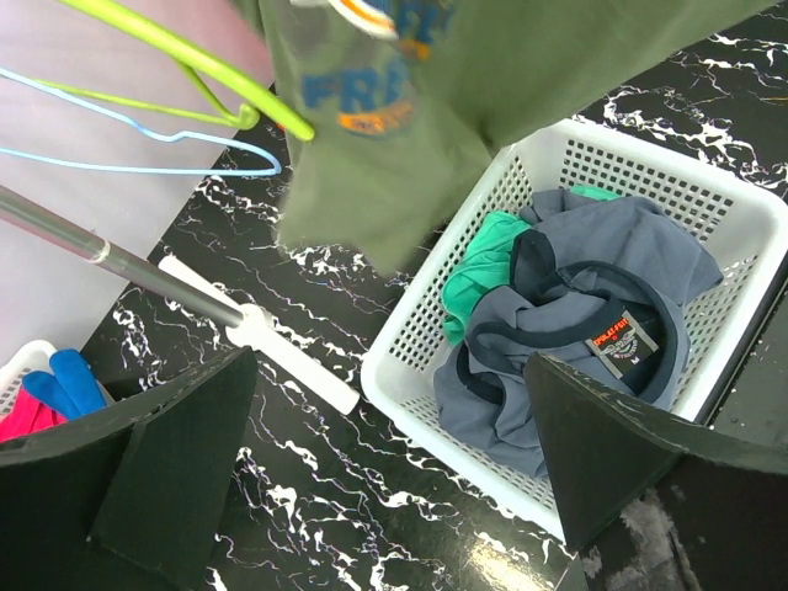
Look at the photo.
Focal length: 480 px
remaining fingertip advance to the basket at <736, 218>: 10.0 inches
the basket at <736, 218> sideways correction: right: 12.2 inches
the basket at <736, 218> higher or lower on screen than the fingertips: higher
